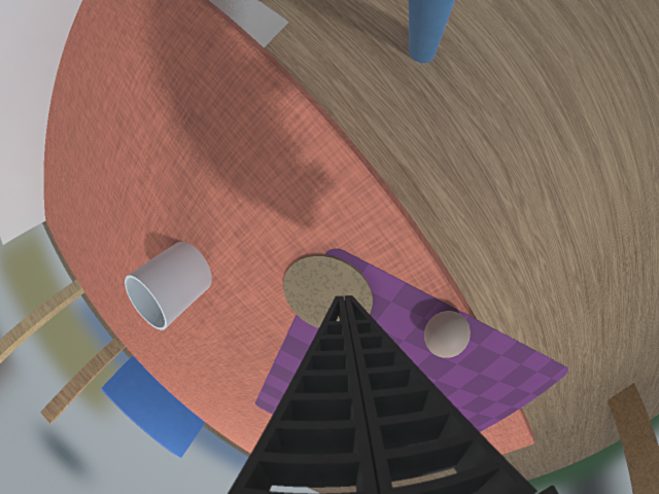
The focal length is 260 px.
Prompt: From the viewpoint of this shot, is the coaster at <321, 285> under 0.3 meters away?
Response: Yep

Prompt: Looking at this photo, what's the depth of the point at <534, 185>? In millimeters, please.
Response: From where the picture was taken, the point at <534, 185> is about 724 millimeters away.

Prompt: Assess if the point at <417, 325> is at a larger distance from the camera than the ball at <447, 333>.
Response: Yep

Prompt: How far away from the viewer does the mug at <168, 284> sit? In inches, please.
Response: The distance from the camera to the mug at <168, 284> is 9.1 inches.

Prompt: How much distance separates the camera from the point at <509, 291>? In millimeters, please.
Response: The point at <509, 291> sits 926 millimeters from the camera.

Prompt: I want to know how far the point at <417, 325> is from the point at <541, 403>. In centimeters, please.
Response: The Euclidean distance from the point at <417, 325> to the point at <541, 403> measures 196.7 centimeters.

